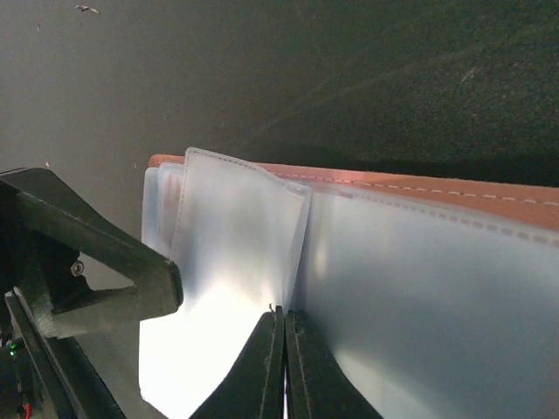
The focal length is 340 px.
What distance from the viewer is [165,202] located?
12.8 cm

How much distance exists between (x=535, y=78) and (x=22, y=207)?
5.82 inches

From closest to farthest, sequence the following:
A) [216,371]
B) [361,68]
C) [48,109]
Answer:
[361,68] < [216,371] < [48,109]

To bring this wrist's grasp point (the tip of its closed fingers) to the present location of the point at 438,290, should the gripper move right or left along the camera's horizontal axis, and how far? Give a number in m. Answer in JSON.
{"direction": "right", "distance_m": 0.029}

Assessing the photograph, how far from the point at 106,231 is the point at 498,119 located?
0.109 meters

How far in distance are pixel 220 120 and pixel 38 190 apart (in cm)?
6.8

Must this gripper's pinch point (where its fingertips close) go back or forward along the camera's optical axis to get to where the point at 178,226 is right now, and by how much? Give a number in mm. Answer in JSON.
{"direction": "forward", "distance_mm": 27}

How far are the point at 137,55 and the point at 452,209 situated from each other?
0.159 m

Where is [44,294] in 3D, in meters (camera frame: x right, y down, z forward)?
(-0.088, 0.032, 0.129)

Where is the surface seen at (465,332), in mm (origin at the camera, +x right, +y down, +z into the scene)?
(35, 23, 63)

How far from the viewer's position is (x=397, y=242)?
7.2 centimetres

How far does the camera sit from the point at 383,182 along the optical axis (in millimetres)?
75

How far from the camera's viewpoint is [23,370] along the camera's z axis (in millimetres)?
285

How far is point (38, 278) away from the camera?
0.127 m

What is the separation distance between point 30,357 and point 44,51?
25.7 cm

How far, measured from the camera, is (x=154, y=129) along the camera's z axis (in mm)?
154

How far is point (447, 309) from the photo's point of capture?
0.065 metres

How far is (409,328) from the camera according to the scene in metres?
0.070

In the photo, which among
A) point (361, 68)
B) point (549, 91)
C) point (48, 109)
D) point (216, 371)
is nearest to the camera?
point (549, 91)

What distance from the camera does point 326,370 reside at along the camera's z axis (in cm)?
6.2

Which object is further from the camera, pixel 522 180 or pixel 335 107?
pixel 335 107

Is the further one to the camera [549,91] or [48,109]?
[48,109]

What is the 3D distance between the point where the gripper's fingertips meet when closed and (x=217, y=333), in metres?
0.028

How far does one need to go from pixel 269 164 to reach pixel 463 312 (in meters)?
0.062

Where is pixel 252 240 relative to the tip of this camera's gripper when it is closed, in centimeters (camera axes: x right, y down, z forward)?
(-0.9, -2.5, 0.2)

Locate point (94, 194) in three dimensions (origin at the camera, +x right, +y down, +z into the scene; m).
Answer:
(-0.110, -0.010, 0.206)

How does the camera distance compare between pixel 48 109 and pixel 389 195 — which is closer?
pixel 389 195
